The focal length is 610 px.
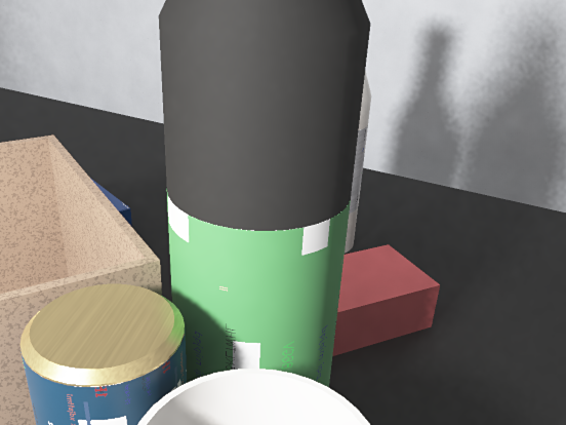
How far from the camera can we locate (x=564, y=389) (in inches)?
16.01

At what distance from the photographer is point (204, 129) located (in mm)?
244

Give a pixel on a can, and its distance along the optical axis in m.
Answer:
(98, 392), 0.223 m

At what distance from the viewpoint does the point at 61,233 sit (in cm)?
47.5

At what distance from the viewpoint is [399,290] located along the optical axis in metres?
0.436

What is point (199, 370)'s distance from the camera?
0.302 metres

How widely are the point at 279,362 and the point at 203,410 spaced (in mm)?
54

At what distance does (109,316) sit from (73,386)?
0.038 m

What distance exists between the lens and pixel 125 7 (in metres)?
0.931

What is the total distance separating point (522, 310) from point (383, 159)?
38.3cm

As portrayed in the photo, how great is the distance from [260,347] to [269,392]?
0.116 feet

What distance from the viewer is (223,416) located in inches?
10.03

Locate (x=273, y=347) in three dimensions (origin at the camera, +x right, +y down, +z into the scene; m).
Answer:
(-0.005, 0.064, 0.286)

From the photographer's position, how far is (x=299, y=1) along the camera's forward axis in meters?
0.226

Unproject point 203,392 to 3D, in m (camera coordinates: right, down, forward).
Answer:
(-0.032, 0.073, 0.244)

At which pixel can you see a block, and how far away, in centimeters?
(381,299), 42.5 centimeters
